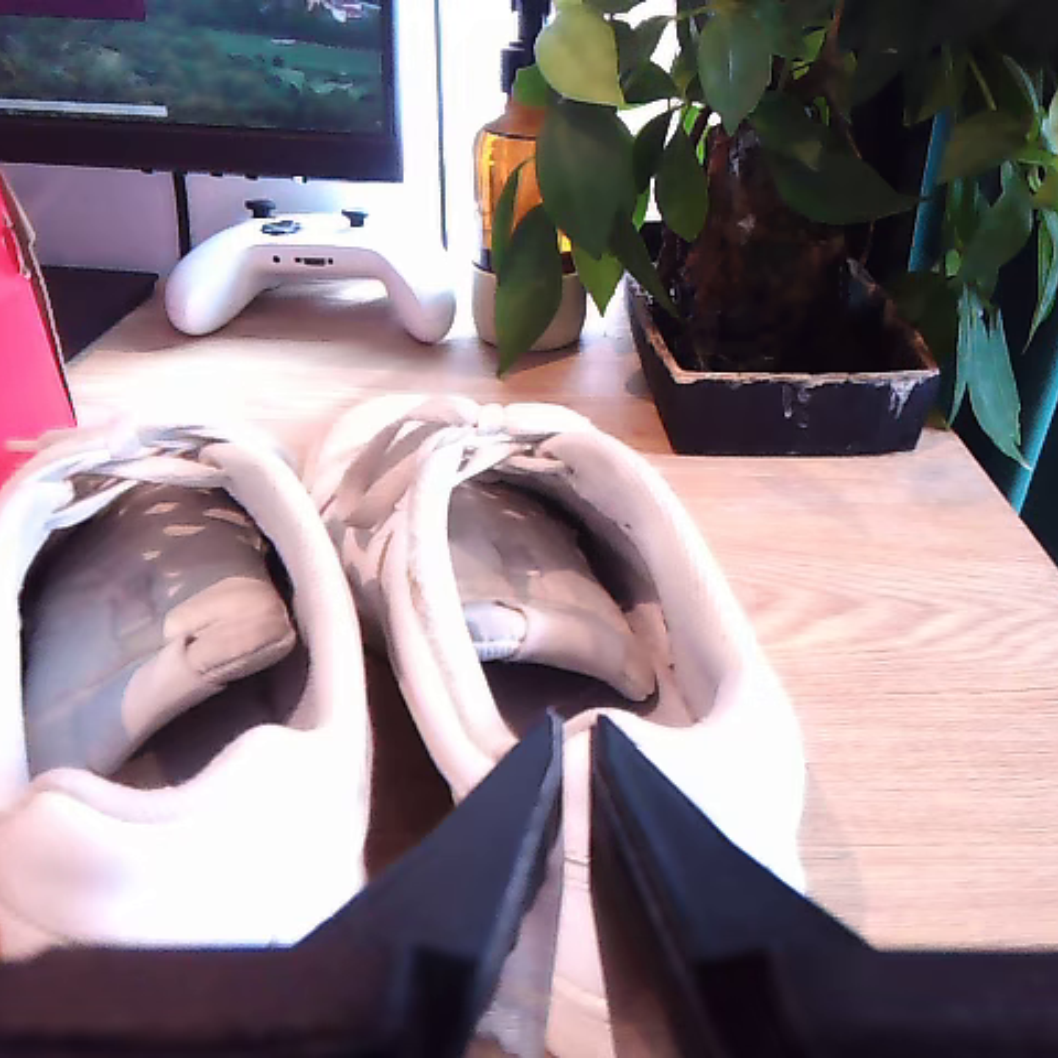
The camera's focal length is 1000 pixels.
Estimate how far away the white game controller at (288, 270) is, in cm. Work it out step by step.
True span ≈ 15.0 cm
Opposite edges: (175, 267), (453, 275)
Apparent span = √((453 - 175)² + (275 - 267)²) = 278 px
Depth = focal length · true span / apparent span = 1000 · 15.0 / 278 = 54.0 cm
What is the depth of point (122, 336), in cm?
54.9
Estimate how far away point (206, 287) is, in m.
0.543
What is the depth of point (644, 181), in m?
0.436
